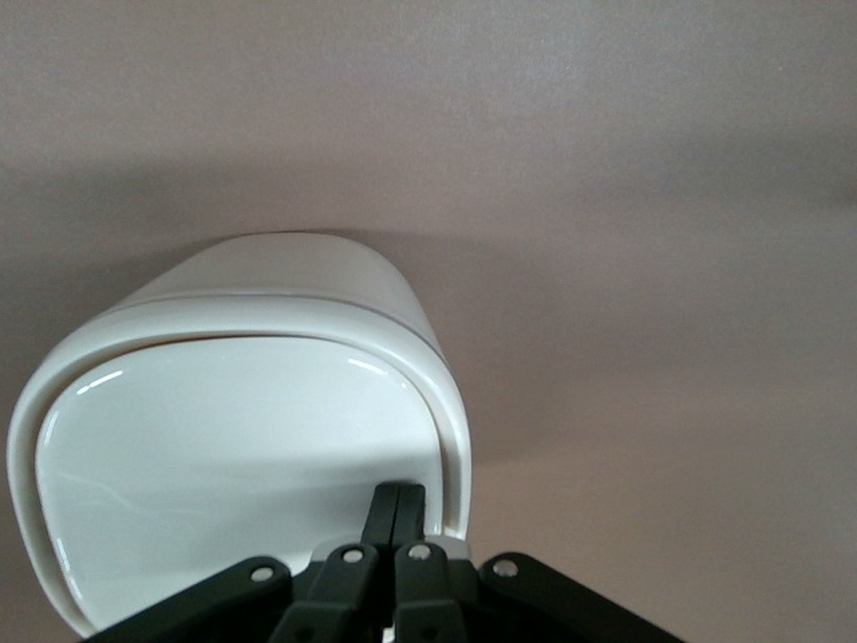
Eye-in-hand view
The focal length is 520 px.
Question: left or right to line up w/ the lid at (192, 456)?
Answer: left

